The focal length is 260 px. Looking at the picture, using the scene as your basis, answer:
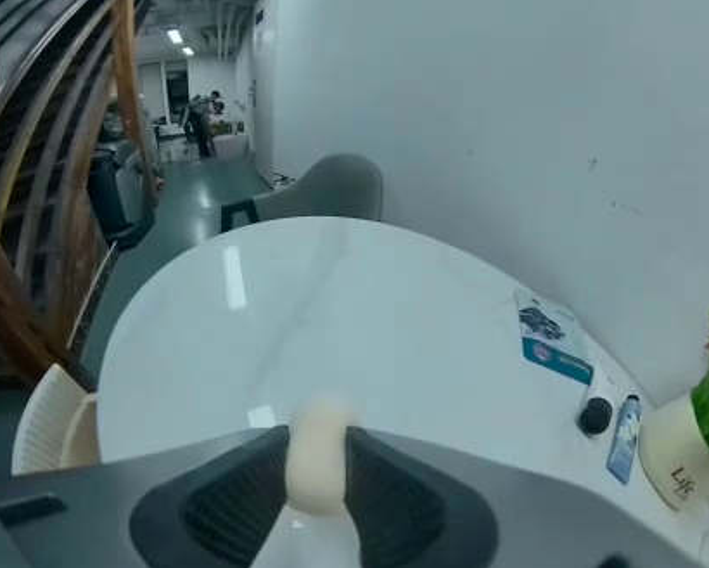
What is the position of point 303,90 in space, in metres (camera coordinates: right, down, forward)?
(-0.269, -1.141, 1.337)

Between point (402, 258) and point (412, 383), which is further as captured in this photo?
point (402, 258)

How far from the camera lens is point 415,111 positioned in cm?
62.2

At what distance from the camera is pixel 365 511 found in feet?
0.273

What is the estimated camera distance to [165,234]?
174.0 cm

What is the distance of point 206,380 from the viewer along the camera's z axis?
20.1cm

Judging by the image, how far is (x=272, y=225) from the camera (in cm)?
43.0

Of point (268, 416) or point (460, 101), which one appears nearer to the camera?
point (268, 416)

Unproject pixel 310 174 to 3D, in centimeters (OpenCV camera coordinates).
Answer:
(-14.0, -36.8, 83.1)

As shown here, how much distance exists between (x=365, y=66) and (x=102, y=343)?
1.645 m

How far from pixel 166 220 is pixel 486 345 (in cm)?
248.4

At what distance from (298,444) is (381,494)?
0.133 ft

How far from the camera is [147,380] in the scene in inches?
7.27

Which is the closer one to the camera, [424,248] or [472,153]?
[424,248]

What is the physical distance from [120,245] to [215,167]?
232.9 cm

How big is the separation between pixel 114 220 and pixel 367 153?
1.770m

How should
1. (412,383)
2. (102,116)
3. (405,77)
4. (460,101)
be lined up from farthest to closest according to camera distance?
1. (102,116)
2. (405,77)
3. (460,101)
4. (412,383)

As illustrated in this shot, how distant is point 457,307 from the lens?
1.115 feet

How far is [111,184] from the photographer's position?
1240 mm

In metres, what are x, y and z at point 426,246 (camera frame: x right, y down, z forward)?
(0.125, -0.065, 0.454)

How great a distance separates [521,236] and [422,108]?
407mm

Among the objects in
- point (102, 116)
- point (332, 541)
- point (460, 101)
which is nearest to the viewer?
point (332, 541)

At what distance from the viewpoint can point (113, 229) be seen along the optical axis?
1.380m
